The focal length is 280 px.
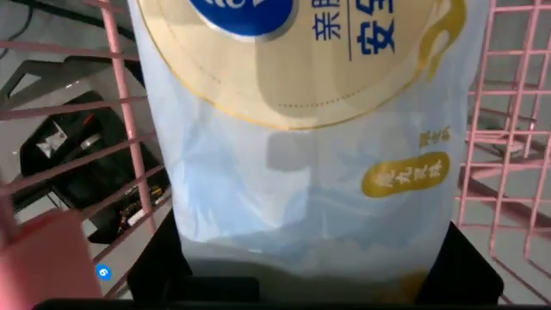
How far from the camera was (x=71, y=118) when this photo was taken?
688 millimetres

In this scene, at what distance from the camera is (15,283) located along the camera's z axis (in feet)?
0.34

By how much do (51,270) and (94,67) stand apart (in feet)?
2.06

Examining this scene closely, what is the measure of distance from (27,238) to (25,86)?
32.48 inches

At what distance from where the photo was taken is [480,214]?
0.80 m

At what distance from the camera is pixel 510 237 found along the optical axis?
31.79 inches

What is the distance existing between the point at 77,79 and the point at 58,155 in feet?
0.80

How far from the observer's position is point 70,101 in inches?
25.35

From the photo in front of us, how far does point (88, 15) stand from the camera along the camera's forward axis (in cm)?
80.5

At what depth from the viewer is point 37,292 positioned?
0.354ft

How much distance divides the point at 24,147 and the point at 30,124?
7.4cm

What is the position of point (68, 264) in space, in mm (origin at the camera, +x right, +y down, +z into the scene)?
(-85, 45, 116)

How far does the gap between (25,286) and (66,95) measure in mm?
679

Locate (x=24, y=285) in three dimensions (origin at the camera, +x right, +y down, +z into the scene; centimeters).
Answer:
(-9.2, 4.8, 10.4)

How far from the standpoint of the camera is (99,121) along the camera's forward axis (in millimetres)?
675

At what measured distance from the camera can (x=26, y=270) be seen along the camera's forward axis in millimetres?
104

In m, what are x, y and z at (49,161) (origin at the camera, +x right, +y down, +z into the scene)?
(-0.603, 0.013, 0.752)

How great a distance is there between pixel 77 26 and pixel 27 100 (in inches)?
11.91
